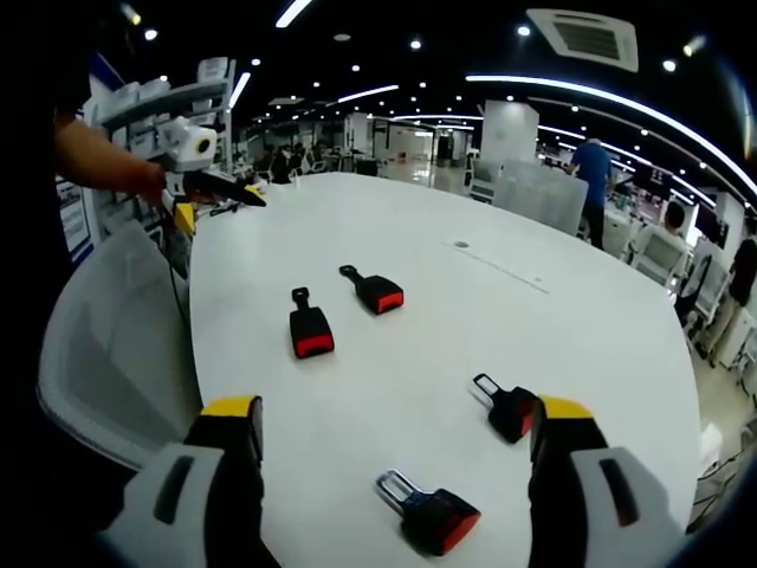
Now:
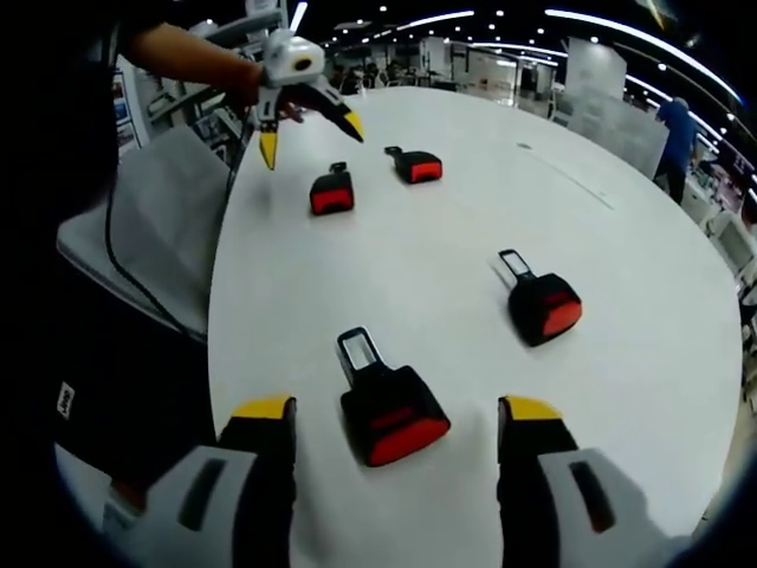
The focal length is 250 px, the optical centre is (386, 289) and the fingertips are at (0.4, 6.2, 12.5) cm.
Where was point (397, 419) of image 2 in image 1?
[450, 523]
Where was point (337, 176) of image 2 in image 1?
[310, 315]
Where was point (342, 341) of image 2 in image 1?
[381, 483]
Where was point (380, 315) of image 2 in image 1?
[396, 452]
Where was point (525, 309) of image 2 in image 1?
[504, 421]
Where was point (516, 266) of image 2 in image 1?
[488, 388]
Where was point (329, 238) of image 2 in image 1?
[322, 385]
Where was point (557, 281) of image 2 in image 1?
[524, 392]
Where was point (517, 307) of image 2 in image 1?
[497, 420]
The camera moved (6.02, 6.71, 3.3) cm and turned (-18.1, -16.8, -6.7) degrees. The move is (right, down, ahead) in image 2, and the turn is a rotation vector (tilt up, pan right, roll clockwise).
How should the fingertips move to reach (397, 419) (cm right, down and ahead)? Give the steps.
In image 1: (450, 523)
Lens distortion: too large to triangulate
Depth by eye ≈ 11.0 cm
Right of the camera ≈ 0.5 cm
Down from the camera ≈ 6.3 cm
From the fingertips = (right, down, depth) - fingertips = (0.5, 6.3, 11.0) - (0.4, 6.2, 12.5) = (0.1, 0.1, -1.5) cm
Is that point where the fingertips would close? yes
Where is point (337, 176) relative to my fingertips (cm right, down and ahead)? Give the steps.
In image 1: (310, 315)
Lens distortion: too large to triangulate
Depth by eye ≈ 28.2 cm
Right of the camera ≈ -6.1 cm
Down from the camera ≈ -13.9 cm
From the fingertips = (right, down, depth) - fingertips = (-6.1, -13.9, 28.2) - (0.4, 6.2, 12.5) = (-6.5, -20.1, 15.7) cm
Is that point where the fingertips would close? no
